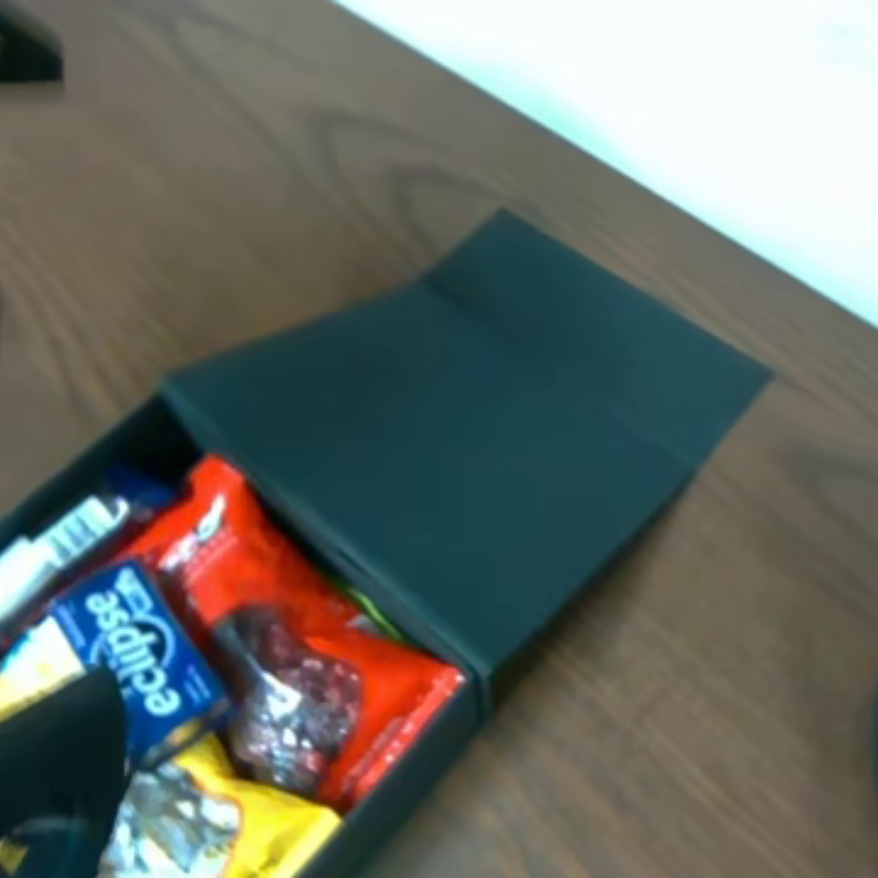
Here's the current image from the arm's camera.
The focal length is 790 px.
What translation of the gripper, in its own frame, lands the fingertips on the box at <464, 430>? 1.3 cm left, then 8.9 cm down, then 28.5 cm forward
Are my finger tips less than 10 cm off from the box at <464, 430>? no
